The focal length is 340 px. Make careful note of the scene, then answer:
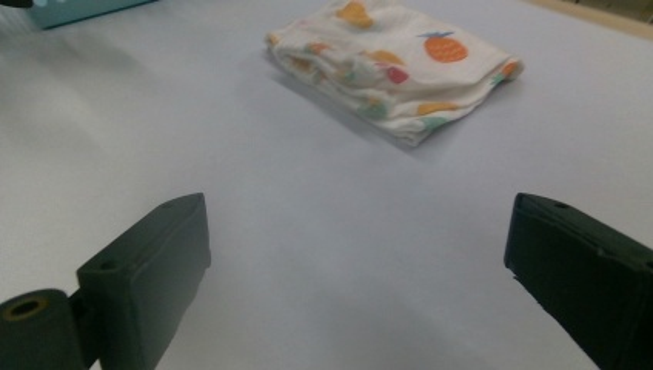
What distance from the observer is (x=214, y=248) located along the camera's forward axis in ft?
0.505

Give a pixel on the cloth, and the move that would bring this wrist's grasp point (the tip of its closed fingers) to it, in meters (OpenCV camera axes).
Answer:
(396, 65), offset (0.037, -0.083, 0.104)

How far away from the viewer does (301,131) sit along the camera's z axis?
20.7cm

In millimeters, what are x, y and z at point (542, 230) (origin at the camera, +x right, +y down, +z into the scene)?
(52, 11, 79)

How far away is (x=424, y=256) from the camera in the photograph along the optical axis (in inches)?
5.96

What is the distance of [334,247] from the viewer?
155 mm

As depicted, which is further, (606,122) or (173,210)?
(606,122)

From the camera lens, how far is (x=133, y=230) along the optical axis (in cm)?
7.2

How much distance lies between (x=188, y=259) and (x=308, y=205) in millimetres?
93

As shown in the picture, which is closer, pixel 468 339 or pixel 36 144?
pixel 468 339

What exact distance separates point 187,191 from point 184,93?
3.69 inches

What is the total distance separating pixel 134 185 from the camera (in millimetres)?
179

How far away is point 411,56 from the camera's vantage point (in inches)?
9.70

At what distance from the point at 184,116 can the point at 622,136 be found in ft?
0.905

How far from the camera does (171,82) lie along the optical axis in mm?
243

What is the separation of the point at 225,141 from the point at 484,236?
0.151 metres

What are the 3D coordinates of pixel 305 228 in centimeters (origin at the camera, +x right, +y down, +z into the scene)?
(-1.0, 2.1, 16.1)
